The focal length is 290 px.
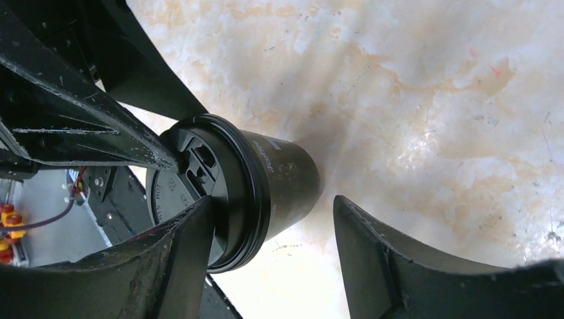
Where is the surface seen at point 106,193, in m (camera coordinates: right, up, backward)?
(-0.261, -0.048, -0.424)

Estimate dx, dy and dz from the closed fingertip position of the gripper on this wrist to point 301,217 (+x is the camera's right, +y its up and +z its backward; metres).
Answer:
(0.019, -0.022, -0.069)

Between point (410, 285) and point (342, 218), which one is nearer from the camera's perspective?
point (410, 285)

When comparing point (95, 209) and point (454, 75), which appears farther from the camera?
point (95, 209)

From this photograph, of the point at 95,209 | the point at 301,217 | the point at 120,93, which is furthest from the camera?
the point at 95,209

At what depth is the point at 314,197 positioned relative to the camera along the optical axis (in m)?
0.219

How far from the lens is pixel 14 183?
71.1 centimetres

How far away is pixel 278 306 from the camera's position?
0.834 feet

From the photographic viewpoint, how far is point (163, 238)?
8.8cm

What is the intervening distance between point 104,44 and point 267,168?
0.380 feet

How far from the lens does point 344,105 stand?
213mm

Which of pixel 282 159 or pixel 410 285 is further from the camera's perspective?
pixel 282 159

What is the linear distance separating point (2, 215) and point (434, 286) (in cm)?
93.7

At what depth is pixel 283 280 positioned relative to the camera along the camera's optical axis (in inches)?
9.85

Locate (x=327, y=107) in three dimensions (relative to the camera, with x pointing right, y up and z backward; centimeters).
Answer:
(3.5, 4.2, -22.1)

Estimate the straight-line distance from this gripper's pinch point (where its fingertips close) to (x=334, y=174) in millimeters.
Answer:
84

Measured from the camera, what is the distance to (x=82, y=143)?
15.6 cm

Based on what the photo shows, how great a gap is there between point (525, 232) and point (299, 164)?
13.3 cm

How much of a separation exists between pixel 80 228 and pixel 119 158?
432mm

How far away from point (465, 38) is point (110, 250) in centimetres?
20.4

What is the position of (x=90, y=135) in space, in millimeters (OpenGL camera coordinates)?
(-101, 14, -150)

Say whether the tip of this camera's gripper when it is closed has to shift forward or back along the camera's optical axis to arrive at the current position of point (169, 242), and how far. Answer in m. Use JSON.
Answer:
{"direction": "back", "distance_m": 0.063}

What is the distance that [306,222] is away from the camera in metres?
0.234

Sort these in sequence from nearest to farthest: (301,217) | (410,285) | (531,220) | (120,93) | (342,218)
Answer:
(410,285), (342,218), (531,220), (120,93), (301,217)

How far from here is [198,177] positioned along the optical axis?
0.497 ft

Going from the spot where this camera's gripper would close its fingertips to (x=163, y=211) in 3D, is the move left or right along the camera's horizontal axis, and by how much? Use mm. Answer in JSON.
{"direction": "left", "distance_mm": 66}

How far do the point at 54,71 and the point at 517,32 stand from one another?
22.9 centimetres
